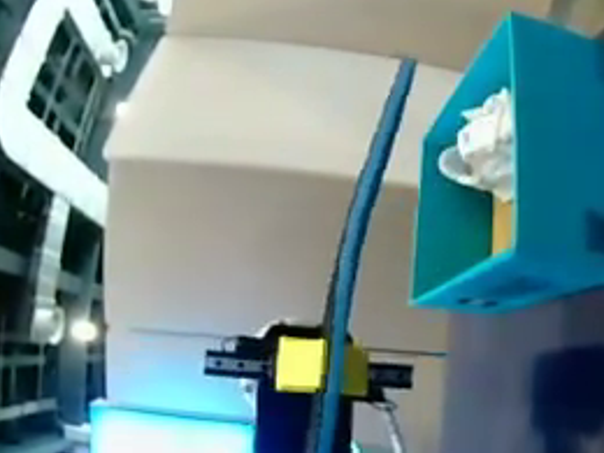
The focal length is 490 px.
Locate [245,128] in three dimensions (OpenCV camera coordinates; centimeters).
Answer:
(-22.6, -37.6, 185.5)

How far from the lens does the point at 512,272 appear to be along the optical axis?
46.3cm

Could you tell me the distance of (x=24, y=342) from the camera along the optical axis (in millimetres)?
6037

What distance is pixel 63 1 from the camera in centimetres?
458.9

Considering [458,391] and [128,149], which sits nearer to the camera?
[458,391]

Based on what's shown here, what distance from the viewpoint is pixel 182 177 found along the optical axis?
1797mm

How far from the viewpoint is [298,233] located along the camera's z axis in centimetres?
185.0

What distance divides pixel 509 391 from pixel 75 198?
5981 mm

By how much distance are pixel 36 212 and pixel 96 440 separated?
5.228 m

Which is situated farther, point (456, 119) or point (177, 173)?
point (177, 173)

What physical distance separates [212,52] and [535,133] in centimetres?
191.3

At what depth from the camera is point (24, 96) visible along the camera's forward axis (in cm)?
436.9

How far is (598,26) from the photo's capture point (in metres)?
1.769

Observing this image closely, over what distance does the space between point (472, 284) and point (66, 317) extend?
717.0 cm

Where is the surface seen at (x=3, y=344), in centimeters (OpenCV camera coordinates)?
(-418.3, 130.4, 569.9)

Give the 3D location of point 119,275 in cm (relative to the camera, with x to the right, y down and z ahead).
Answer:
(-75.0, 16.4, 190.5)

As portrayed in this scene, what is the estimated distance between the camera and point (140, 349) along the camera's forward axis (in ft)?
6.427

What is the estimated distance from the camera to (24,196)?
5789 mm

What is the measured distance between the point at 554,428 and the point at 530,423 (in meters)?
0.066

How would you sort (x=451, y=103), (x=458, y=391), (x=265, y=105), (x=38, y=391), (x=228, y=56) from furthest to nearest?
(x=38, y=391) → (x=228, y=56) → (x=265, y=105) → (x=458, y=391) → (x=451, y=103)

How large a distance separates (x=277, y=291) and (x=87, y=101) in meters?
5.722

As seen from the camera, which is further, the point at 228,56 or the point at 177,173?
the point at 228,56

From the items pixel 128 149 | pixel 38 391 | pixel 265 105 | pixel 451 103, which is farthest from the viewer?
pixel 38 391
